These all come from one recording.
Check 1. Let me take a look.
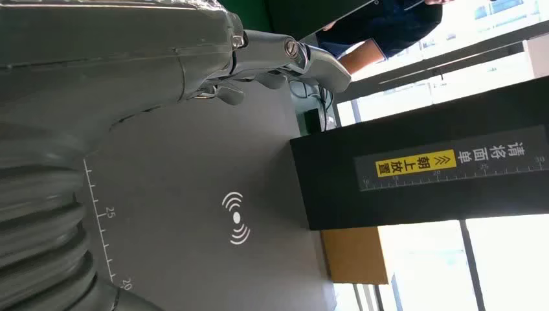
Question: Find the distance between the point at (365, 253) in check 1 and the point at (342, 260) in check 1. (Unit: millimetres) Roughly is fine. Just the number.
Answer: 45

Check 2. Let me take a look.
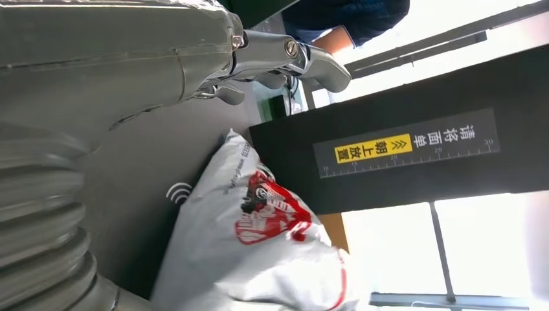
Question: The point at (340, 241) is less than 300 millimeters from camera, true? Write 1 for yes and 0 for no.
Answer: 0

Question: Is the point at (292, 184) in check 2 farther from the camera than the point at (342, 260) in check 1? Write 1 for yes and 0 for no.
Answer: 0

